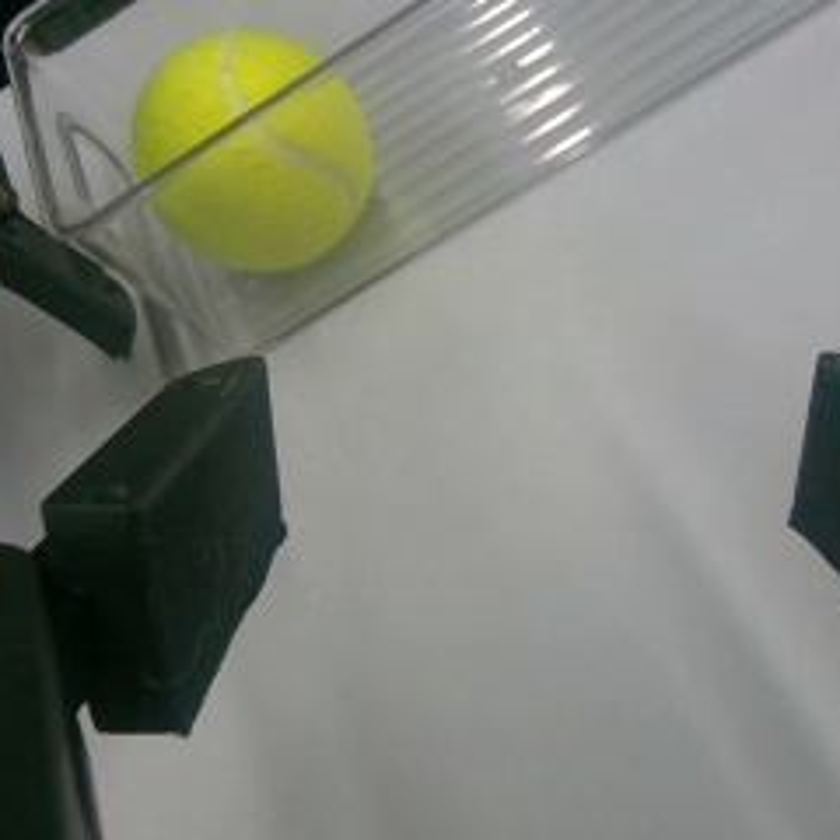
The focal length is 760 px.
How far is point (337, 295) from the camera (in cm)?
24.3
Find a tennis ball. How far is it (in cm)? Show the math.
Pixel: (260, 201)
Edge pixels: (201, 251), (302, 48)
Apparent size = √((302 − 201)² + (251 − 48)²) = 227 px
Actual size ≈ 6.3 cm
Distance = focal length × actual size ÷ apparent size = 760 × 6.3 ÷ 227 = 21.1 cm
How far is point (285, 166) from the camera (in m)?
0.20
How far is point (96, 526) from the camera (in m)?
0.07
